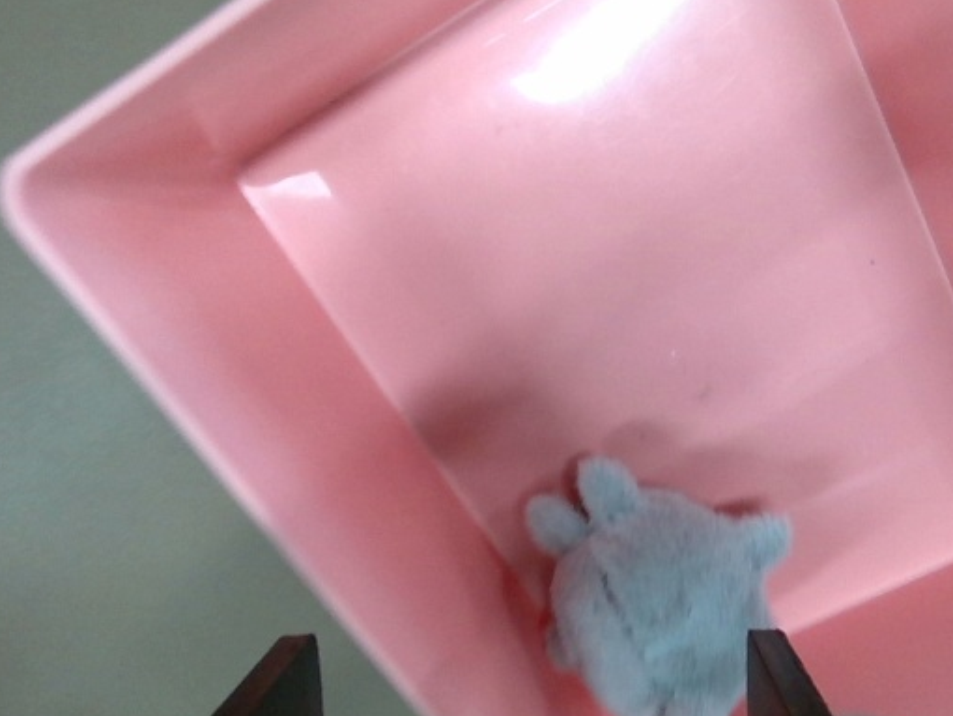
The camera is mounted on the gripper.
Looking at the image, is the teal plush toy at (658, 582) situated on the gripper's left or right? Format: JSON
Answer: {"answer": "right"}
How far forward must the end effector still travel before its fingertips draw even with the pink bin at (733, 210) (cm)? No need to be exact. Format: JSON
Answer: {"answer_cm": 12}
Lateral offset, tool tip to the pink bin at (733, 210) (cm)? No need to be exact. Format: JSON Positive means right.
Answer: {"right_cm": 7}
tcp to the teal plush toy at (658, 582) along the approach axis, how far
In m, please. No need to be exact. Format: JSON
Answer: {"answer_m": 0.10}
